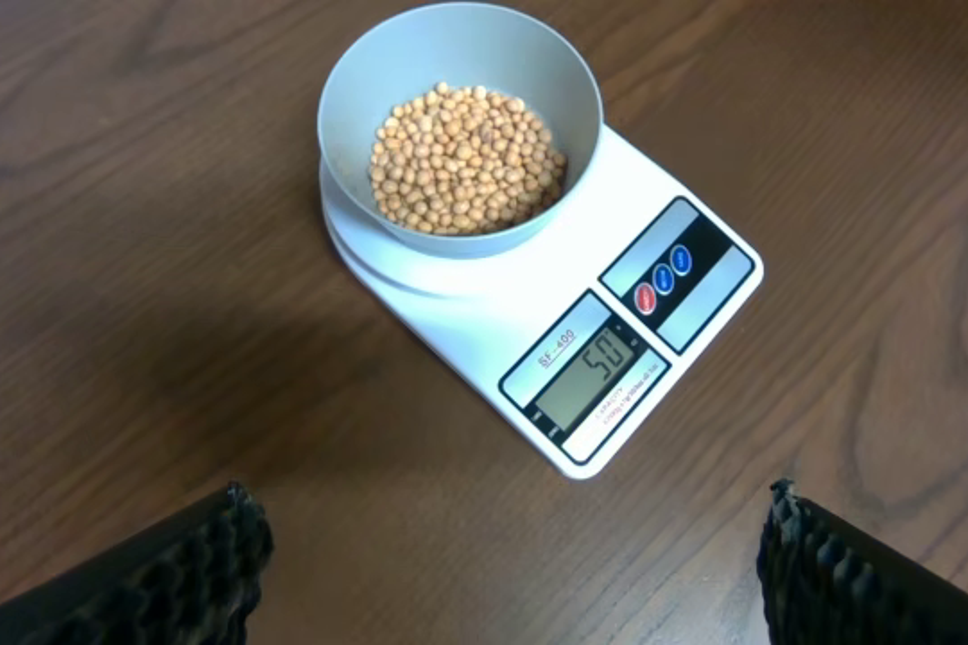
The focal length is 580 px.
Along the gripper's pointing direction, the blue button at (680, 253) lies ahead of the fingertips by 0.214 m.
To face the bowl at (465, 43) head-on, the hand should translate 0.026 m left and 0.070 m up.
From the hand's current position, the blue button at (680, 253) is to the right.
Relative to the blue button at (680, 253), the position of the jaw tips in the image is lower.
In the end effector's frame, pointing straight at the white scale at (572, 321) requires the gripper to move down.
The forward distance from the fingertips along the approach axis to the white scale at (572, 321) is 0.184 m.
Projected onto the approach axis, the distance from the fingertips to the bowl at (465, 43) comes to 0.239 m.
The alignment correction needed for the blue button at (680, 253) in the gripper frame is 0.083 m right and 0.027 m down.
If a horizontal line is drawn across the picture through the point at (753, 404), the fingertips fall below it.
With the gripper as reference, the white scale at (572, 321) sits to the right.
